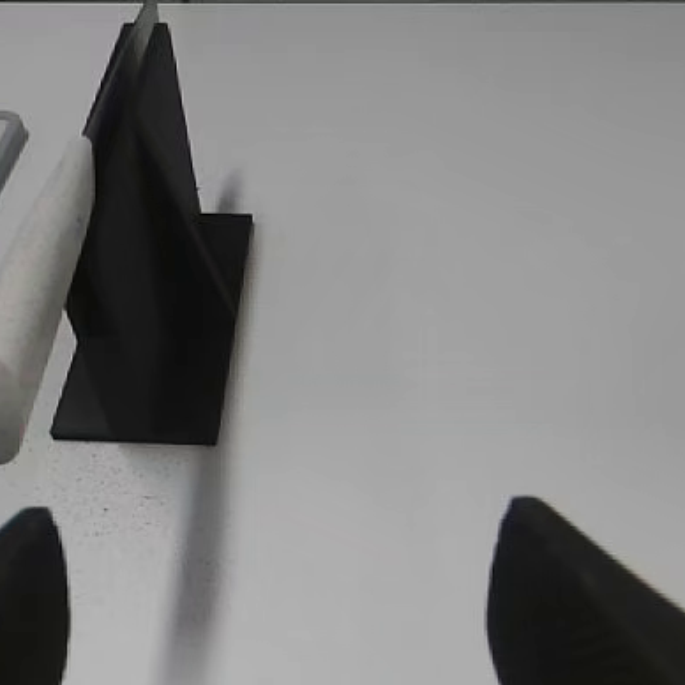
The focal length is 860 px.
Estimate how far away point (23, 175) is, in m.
0.530
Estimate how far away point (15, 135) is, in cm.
54.5
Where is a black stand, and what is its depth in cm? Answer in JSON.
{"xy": [159, 272], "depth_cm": 39.5}
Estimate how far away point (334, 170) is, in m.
0.517
